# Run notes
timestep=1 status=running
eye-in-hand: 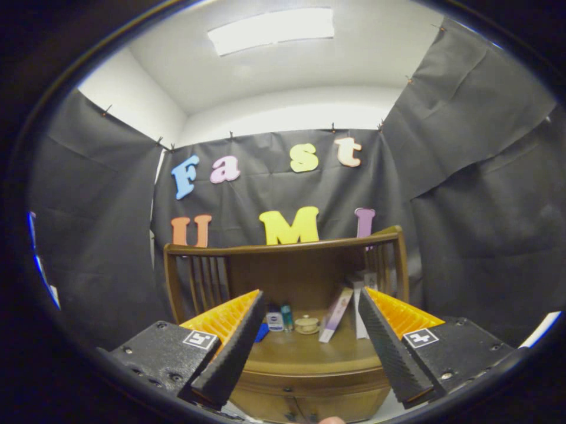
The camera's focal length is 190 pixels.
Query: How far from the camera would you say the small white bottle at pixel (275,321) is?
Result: around 590 mm
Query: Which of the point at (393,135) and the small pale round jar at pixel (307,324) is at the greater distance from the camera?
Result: the point at (393,135)
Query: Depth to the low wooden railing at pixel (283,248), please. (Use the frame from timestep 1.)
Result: around 352 mm
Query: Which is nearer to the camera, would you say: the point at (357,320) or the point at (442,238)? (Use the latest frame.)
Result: the point at (357,320)
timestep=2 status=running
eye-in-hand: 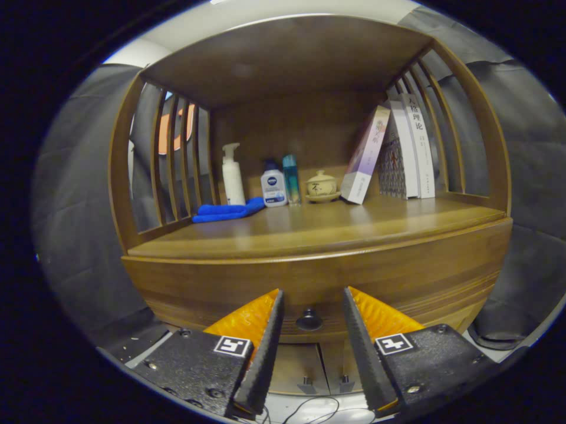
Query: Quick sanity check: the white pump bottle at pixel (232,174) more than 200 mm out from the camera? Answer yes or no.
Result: yes
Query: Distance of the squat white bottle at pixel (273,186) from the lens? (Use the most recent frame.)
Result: around 476 mm
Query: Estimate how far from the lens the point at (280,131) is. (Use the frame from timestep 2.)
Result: around 476 mm
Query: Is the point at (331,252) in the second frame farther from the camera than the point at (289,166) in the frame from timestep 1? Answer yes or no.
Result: no
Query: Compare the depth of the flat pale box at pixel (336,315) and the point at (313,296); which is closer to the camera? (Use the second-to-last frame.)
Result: the flat pale box at pixel (336,315)
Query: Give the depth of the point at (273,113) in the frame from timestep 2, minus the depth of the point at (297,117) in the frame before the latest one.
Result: -1177 mm
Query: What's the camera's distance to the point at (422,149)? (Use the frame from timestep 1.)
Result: around 776 mm
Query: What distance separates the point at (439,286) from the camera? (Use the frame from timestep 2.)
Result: around 130 mm
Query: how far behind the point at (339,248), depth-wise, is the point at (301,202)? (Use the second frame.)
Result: around 340 mm
